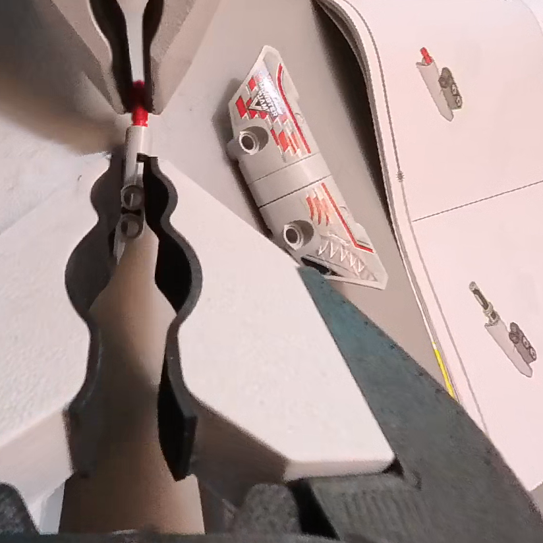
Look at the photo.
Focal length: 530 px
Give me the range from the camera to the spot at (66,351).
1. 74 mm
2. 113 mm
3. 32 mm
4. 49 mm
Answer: 1
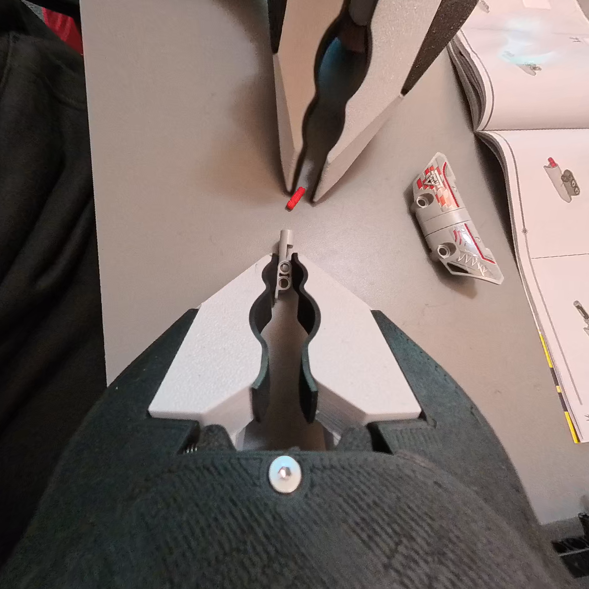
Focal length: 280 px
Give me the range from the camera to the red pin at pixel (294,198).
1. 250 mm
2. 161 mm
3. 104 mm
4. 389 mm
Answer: 2
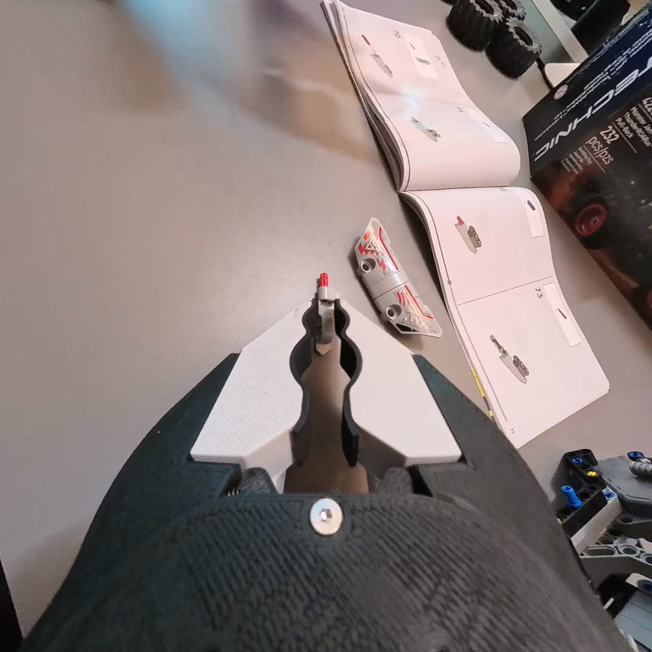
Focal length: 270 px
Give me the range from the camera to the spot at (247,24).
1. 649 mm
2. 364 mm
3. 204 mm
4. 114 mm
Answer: 3
